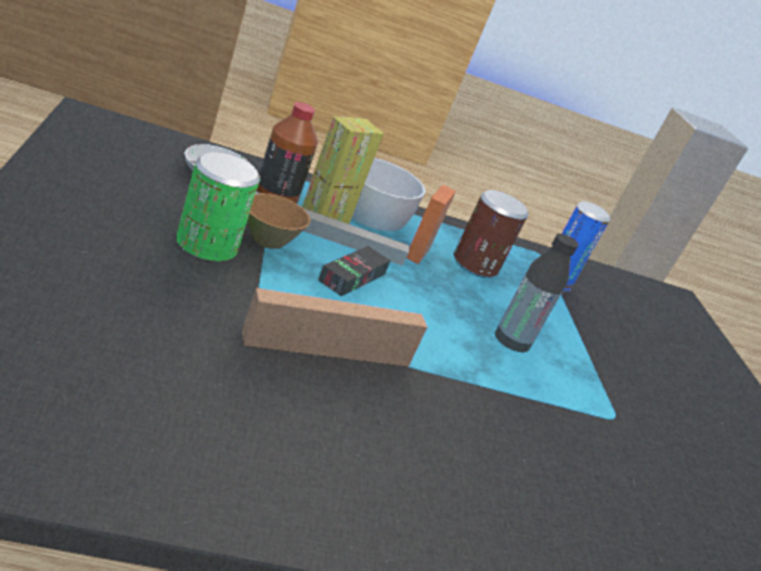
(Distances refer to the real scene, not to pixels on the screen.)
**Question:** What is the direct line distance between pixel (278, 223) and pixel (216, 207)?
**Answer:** Approx. 16 cm.

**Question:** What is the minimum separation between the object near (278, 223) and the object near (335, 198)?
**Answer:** Approx. 6 cm.

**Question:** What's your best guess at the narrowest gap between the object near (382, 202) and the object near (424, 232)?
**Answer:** Approx. 3 cm.

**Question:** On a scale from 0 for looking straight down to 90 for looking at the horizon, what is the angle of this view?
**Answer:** Approx. 61°.

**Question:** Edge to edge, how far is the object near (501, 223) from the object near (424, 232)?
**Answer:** Approx. 4 cm.

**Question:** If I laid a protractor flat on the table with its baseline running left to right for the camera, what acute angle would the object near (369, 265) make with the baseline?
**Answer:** Approx. 57°.

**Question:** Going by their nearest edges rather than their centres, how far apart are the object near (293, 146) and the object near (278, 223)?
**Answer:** Approx. 7 cm.

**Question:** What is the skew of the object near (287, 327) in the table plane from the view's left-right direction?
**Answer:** Approx. 15°.

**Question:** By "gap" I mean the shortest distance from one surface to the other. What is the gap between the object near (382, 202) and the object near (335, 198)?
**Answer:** Approx. 1 cm.

